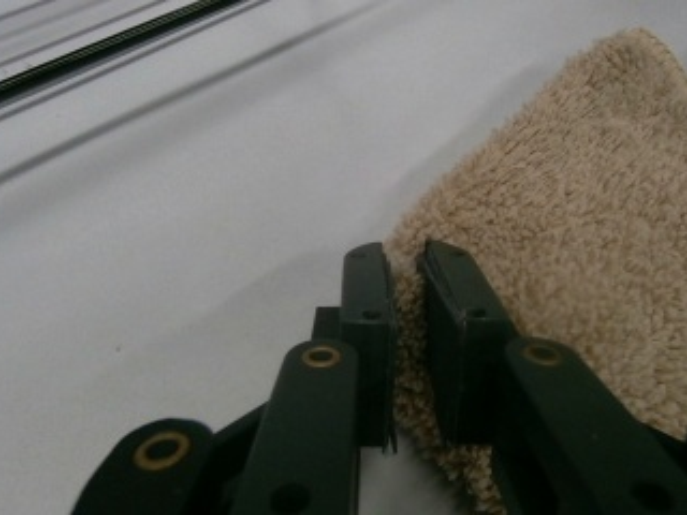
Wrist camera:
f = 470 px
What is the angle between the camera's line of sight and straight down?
about 25 deg
